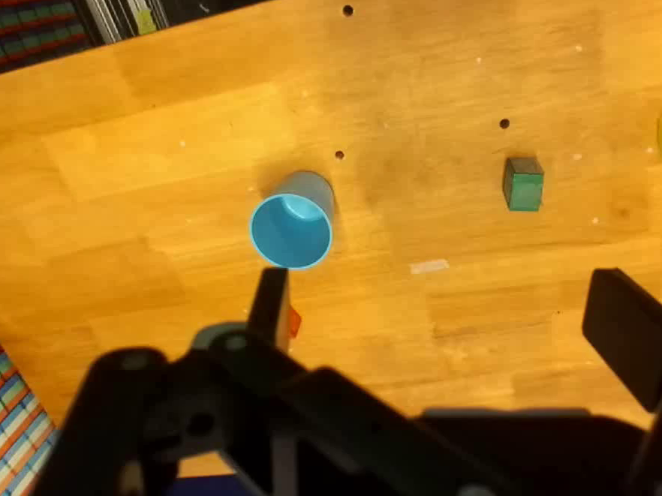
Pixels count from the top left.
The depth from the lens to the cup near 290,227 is 0.600 m.
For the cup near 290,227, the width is 0.099 m.
